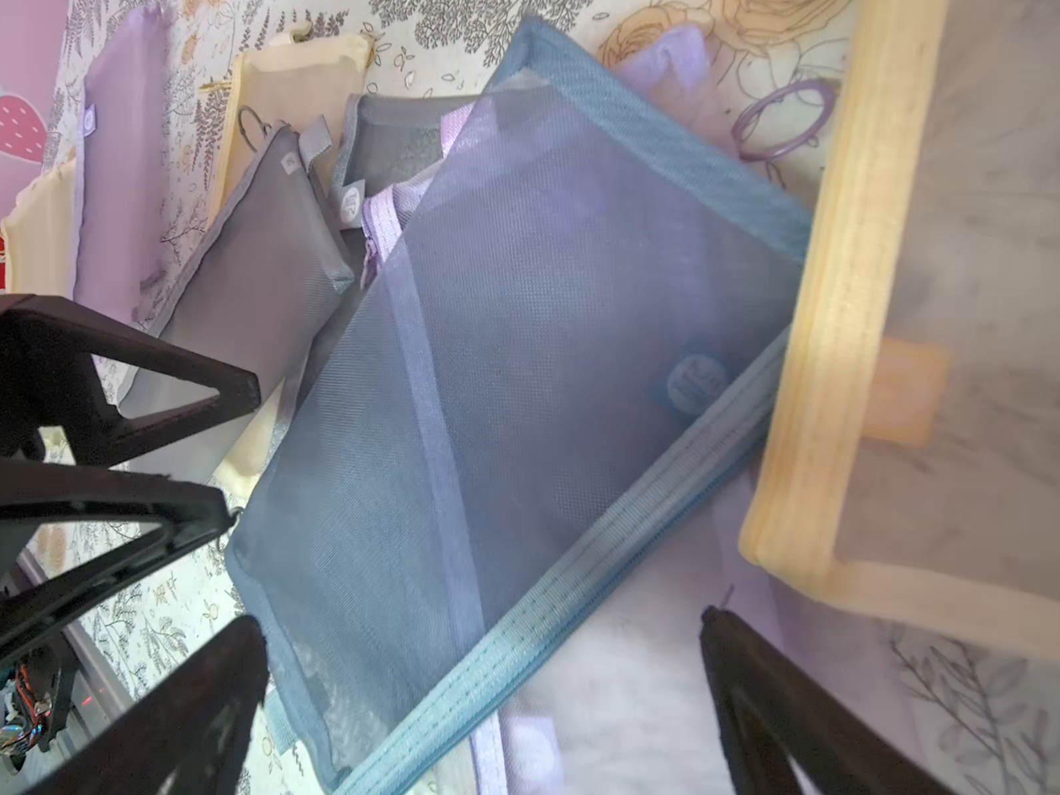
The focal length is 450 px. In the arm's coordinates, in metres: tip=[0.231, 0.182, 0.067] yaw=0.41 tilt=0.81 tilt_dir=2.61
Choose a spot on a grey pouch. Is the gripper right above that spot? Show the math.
Grey pouch: at (265, 277)
Going straight down, the gripper lands at: (559, 597)
Error right in the picture ≈ -0.155 m
Error up in the picture ≈ 0.124 m
Picture right, in the arm's axes = (cos(yaw), sin(yaw)) = (cos(0.41), sin(0.41)) = (0.917, 0.399)
Picture up, in the arm's axes = (-sin(yaw), cos(yaw)) = (-0.399, 0.917)
Move = error right × picture right + error up × picture up = -0.155 × (0.917, 0.399) + 0.124 × (-0.399, 0.917) = (-0.192, 0.052) m
Goal = tip + move = (0.231, 0.182) + (-0.192, 0.052) = (0.039, 0.234) m
Distance to move = √((-0.192)² + 0.052²) = 0.199 m
Lined up (within 0.02 m)? 0.199 ≥ 0.02, so no
